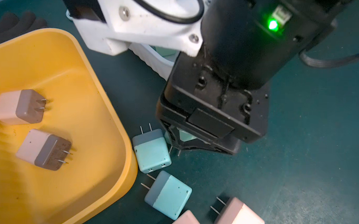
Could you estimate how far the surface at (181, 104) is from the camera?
It's about 10.5 centimetres away.
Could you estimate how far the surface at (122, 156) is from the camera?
It's about 24.5 centimetres away.
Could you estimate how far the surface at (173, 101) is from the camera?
It's about 10.5 centimetres away.
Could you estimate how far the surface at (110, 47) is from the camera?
It's about 11.9 centimetres away.
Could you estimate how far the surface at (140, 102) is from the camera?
It's about 28.1 centimetres away.
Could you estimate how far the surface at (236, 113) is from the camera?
It's about 10.4 centimetres away.
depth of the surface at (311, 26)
Somewhere near 7.6 centimetres.
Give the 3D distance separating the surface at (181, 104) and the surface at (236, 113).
Somewhere around 3.4 centimetres.
